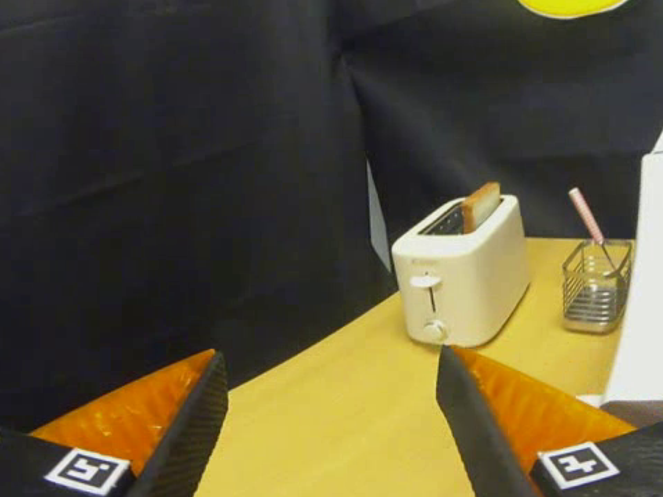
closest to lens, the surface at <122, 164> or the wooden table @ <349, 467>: the wooden table @ <349, 467>
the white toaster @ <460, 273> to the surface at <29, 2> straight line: 86.7cm
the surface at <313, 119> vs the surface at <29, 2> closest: the surface at <29, 2>
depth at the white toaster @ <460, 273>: 48.8cm
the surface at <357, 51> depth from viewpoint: 96.6cm
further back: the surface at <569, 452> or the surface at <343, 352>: the surface at <343, 352>
